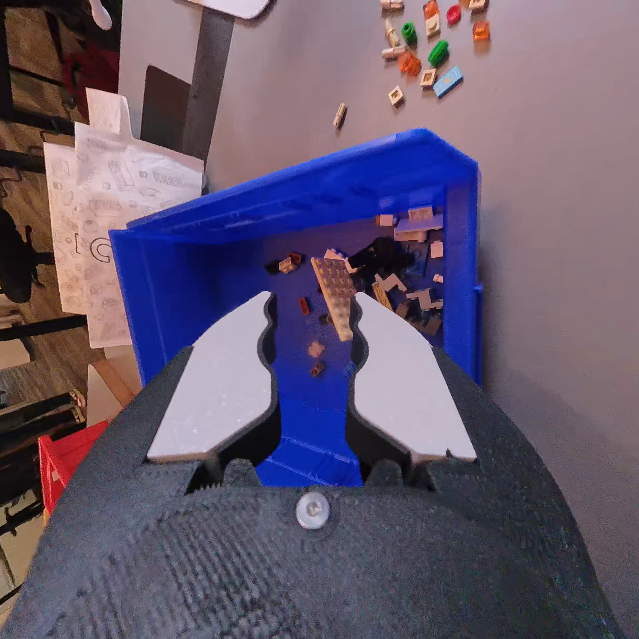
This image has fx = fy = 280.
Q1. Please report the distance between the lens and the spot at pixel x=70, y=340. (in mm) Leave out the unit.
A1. 2941

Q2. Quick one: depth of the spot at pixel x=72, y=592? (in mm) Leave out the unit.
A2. 41

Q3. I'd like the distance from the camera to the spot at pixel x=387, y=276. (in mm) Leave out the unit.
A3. 224

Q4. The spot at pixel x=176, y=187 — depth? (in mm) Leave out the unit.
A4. 296

